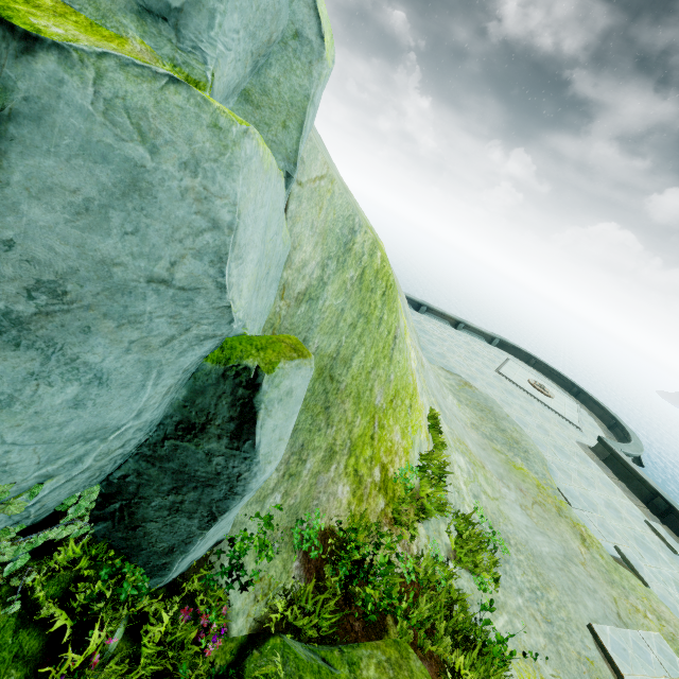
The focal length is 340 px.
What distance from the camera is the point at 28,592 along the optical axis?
304 cm

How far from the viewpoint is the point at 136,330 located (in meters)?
2.25

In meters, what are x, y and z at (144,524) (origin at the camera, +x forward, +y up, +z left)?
(3.39, -1.85, 1.94)

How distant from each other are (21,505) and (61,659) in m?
1.45

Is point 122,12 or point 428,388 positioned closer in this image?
point 122,12

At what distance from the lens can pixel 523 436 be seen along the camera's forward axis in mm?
14164

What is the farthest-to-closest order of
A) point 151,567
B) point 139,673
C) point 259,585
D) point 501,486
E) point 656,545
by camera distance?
1. point 656,545
2. point 501,486
3. point 259,585
4. point 151,567
5. point 139,673

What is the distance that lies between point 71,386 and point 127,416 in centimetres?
54

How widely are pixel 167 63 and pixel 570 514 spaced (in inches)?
553

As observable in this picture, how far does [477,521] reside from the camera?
7996mm

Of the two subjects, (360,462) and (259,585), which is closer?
(259,585)

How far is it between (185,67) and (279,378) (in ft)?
7.54

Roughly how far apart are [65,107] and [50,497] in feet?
9.16

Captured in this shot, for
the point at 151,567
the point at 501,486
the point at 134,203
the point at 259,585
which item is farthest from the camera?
the point at 501,486

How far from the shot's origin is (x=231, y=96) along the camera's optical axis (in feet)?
9.04

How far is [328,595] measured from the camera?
169 inches

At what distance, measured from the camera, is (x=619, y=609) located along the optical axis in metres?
8.00

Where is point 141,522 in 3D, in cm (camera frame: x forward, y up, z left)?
(338, -182, 197)

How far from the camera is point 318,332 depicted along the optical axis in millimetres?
4902

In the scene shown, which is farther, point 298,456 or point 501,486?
point 501,486

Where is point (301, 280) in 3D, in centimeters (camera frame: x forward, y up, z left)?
(463, 80, 51)

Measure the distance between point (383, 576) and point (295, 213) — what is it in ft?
16.7

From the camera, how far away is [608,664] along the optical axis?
6.56 meters
